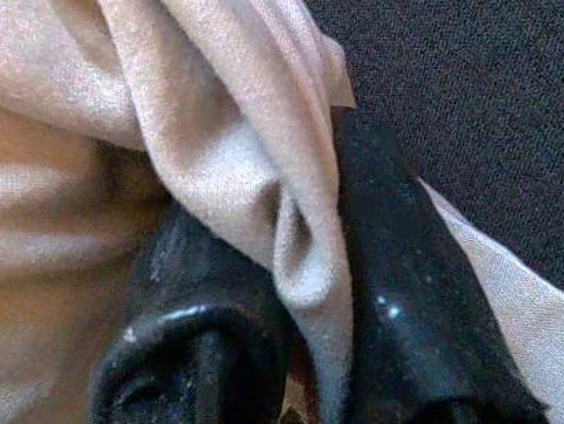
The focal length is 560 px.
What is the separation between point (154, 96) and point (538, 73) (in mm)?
142

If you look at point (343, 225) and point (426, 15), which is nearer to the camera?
point (343, 225)

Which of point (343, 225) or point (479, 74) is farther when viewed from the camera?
point (479, 74)

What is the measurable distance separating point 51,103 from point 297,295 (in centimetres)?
3.4

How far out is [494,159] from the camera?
0.573ft

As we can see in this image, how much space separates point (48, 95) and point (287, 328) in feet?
0.120

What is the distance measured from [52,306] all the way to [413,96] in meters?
0.146

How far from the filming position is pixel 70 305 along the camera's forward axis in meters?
0.074

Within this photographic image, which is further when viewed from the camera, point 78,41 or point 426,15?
point 426,15

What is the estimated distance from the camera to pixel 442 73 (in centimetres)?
17.9

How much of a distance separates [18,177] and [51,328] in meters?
0.021

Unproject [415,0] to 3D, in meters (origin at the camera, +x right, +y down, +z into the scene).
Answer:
(0.044, -0.070, 0.179)

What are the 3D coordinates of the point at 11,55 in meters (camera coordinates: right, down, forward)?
(-0.030, -0.017, 0.058)

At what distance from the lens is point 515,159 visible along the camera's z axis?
6.75 inches

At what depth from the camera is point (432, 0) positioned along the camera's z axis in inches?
6.93

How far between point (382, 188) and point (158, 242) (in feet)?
0.088

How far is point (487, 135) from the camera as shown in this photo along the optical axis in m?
0.175

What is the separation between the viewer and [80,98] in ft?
0.198

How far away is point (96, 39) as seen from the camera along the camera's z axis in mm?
60

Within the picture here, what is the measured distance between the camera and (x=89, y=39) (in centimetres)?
6.0

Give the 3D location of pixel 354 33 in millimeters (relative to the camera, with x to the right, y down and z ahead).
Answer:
(26, -64, 194)
